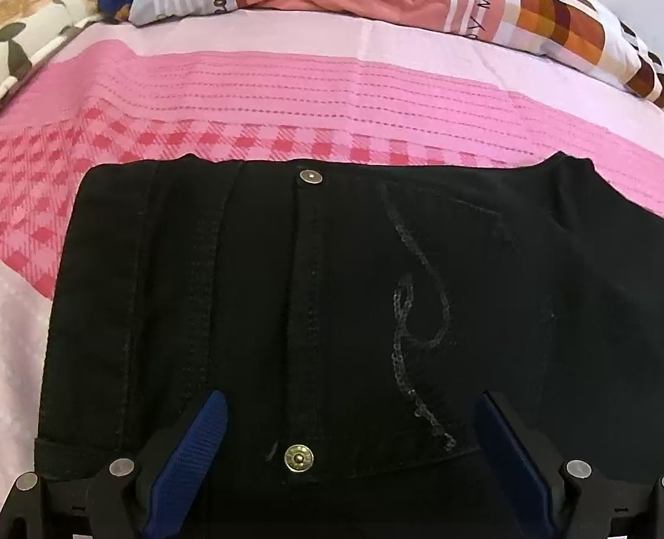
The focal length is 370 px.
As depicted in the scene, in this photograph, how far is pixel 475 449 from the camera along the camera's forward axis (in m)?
0.118

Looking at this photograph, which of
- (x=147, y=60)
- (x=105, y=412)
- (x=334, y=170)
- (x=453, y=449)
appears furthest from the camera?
(x=147, y=60)

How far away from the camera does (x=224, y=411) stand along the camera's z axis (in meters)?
0.107

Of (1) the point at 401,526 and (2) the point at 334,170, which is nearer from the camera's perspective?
(1) the point at 401,526

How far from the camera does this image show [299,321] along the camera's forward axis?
0.419 ft

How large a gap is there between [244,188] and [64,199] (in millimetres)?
150

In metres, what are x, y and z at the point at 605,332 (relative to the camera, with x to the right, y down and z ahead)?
(0.146, 0.032, 0.154)

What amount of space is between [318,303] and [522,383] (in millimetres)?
94

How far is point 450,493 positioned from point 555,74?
522mm

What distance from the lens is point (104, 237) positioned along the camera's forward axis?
4.79 inches

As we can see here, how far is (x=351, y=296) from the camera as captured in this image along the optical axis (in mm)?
136

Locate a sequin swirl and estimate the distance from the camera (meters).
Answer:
(419, 306), 0.141 meters

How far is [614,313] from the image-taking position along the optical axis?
160mm

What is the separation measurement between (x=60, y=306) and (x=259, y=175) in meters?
0.096

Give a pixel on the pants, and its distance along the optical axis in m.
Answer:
(348,306), 0.134 m

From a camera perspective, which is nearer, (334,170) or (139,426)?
(139,426)

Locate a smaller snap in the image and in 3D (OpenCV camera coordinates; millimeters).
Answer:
(310, 176), at (-9, -40, 154)

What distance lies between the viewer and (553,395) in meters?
0.135

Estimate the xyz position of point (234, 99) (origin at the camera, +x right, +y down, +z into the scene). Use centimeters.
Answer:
(-7.6, -13.3, 25.8)

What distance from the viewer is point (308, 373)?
0.122 metres
